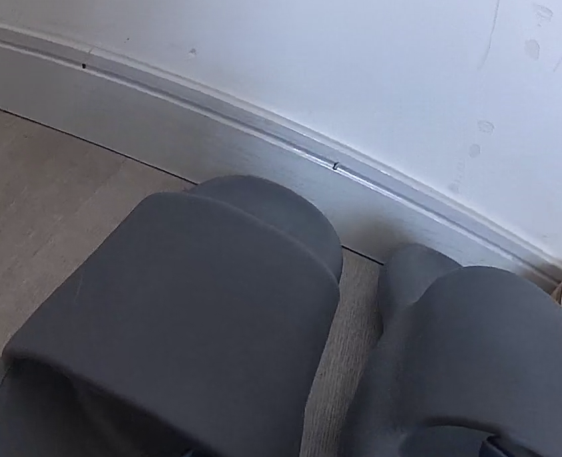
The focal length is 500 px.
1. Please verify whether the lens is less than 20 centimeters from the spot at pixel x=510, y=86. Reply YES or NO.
NO
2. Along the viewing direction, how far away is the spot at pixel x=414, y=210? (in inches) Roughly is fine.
14 inches
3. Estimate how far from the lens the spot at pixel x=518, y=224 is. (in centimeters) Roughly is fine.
35 centimeters
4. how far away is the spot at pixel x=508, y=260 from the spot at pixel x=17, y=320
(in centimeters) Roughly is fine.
33 centimeters
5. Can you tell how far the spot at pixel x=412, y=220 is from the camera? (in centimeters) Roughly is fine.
35 centimeters
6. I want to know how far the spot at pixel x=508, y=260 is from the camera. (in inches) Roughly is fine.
14 inches
